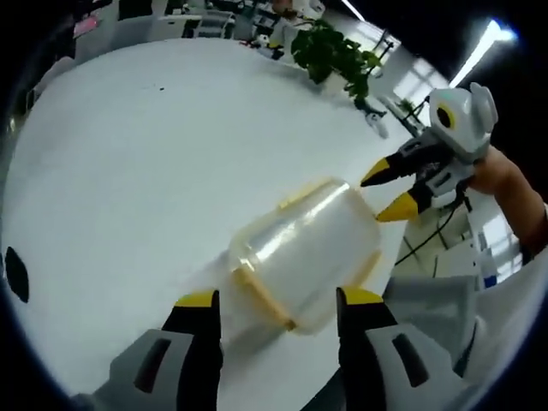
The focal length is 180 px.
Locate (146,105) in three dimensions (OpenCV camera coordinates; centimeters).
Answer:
(-25.6, -19.5, 24.3)

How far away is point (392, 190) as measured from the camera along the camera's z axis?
45.0 cm

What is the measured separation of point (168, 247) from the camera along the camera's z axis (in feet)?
0.55

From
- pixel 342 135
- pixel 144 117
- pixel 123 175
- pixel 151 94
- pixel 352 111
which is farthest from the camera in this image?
pixel 352 111

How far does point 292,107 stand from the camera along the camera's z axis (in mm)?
430

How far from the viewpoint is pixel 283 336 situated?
17.0 centimetres

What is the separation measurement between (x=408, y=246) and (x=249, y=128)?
2239mm

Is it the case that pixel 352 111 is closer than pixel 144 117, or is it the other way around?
pixel 144 117

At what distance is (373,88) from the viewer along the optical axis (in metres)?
3.59

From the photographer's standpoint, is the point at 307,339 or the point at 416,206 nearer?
the point at 416,206

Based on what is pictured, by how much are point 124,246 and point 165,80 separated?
1.296 ft

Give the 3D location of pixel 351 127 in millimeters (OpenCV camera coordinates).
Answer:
(248, -270, 545)

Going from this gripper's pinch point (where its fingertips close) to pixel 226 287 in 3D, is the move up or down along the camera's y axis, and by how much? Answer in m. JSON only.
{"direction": "down", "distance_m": 0.036}

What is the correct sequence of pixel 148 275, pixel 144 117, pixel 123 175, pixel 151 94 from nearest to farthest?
1. pixel 148 275
2. pixel 123 175
3. pixel 144 117
4. pixel 151 94

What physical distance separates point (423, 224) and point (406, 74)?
12.763ft

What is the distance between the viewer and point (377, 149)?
554 millimetres

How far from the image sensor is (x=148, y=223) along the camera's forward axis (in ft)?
0.56

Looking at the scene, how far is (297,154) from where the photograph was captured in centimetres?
33.3

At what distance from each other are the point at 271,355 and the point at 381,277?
0.23 meters

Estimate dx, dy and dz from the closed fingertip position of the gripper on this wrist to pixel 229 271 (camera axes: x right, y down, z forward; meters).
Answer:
(-0.051, 0.022, 0.062)

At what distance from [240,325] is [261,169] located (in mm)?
217

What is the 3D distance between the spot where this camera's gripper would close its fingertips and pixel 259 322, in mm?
91

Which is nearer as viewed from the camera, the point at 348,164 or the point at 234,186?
the point at 234,186

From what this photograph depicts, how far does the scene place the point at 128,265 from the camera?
13.8 cm

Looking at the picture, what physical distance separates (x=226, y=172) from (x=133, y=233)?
0.495 feet

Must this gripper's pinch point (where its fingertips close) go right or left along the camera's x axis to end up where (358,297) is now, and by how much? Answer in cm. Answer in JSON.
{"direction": "right", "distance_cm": 4.8}

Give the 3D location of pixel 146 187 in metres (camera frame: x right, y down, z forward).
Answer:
(-0.167, -0.024, 0.186)
